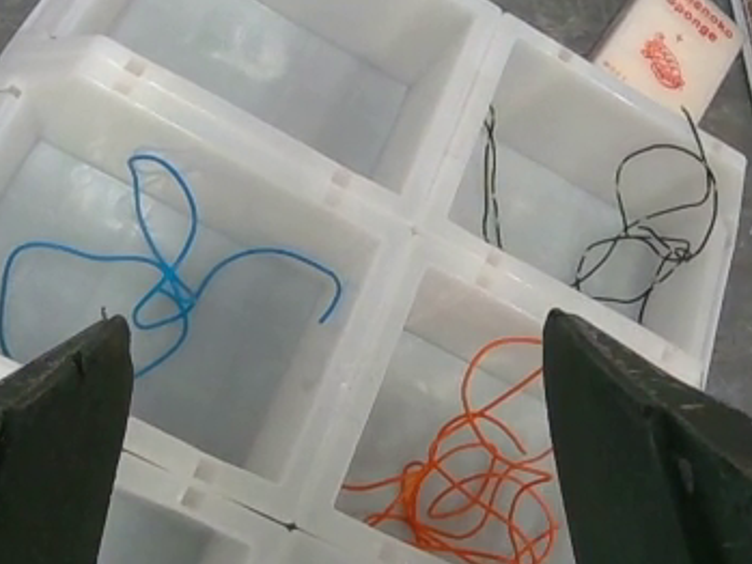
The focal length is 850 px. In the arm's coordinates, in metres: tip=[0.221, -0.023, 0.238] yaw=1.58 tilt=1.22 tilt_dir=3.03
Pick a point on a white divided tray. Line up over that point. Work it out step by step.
White divided tray: at (231, 39)
Going straight down, the gripper lands at: (166, 448)
Offset right in the picture ≈ 0.017 m
Offset up in the picture ≈ 0.195 m
Picture right, in the arm's axes = (cos(yaw), sin(yaw)) = (cos(1.58), sin(1.58)) = (-0.009, 1.000)
Picture up, in the arm's axes = (-sin(yaw), cos(yaw)) = (-1.000, -0.009)
Move = offset right * picture right + offset up * picture up = 0.017 * (-0.009, 1.000) + 0.195 * (-1.000, -0.009) = (-0.195, 0.015) m
Goal = tip + move = (0.221, -0.023) + (-0.195, 0.015) = (0.026, -0.008) m
Length of the move = sqrt((-0.195)^2 + 0.015^2) = 0.196 m
Lined up already (within 0.02 m)? 0.196 >= 0.02, so no
